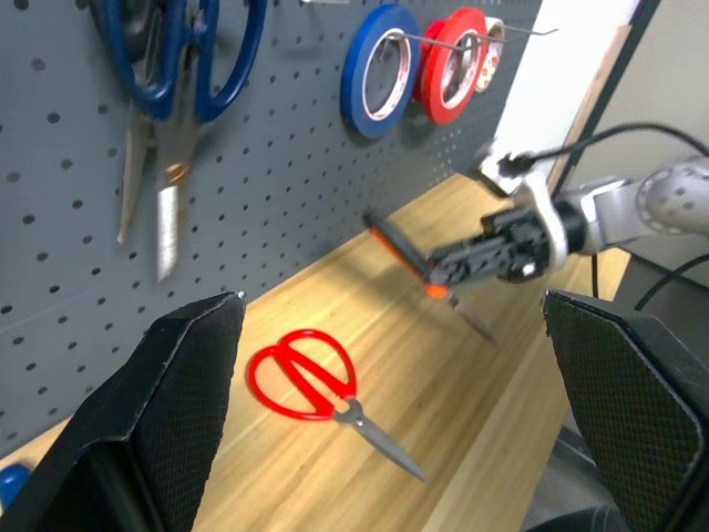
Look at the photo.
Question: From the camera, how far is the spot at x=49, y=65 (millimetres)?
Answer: 193 millimetres

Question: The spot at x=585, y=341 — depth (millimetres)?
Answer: 85 millimetres

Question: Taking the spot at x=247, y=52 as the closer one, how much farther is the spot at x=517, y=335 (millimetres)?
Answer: 195 millimetres

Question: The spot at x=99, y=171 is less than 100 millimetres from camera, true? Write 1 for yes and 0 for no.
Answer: 0

